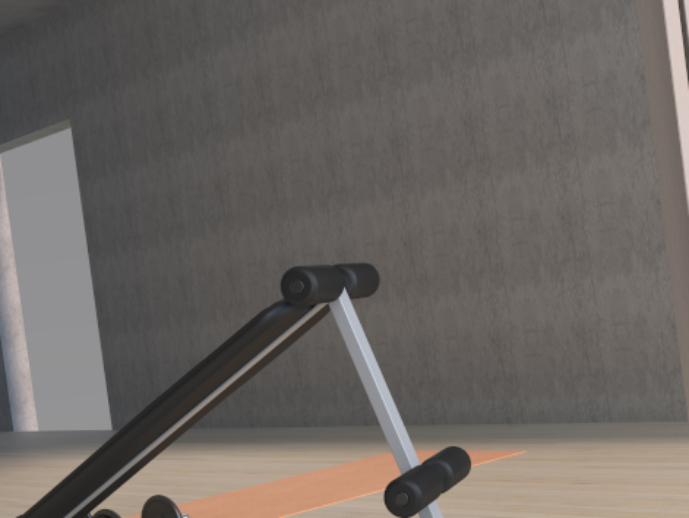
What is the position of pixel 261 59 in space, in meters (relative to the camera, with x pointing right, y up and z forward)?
(-0.44, 1.06, 7.03)

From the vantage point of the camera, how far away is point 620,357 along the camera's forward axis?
5.34m

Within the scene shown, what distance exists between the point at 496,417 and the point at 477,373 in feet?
0.74

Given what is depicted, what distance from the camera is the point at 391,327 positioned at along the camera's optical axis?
641 centimetres

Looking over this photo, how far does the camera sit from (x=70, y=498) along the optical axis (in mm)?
2912

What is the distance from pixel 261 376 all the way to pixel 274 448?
3.77 ft

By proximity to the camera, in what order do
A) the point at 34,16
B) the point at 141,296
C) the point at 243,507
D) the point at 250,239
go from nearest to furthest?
the point at 243,507
the point at 250,239
the point at 141,296
the point at 34,16

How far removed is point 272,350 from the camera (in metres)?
2.97

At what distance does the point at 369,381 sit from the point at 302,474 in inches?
92.6

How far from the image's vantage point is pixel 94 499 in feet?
10.2

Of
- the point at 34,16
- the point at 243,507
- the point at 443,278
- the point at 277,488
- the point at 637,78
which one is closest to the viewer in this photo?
the point at 243,507

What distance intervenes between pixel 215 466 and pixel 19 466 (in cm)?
168

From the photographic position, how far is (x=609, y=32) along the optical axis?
17.3 ft

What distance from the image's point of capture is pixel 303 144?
268 inches

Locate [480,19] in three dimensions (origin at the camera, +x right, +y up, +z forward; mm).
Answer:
(607, 1060, 5799)

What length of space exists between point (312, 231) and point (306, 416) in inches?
39.5

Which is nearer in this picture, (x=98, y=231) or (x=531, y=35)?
(x=531, y=35)

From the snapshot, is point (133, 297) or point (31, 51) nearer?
point (133, 297)

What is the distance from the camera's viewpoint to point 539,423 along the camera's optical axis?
5716 mm

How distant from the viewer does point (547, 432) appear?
5.36m

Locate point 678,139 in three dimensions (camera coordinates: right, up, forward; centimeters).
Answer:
(32, 12, 125)

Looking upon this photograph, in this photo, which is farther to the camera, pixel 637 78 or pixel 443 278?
pixel 443 278

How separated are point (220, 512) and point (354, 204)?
8.16ft
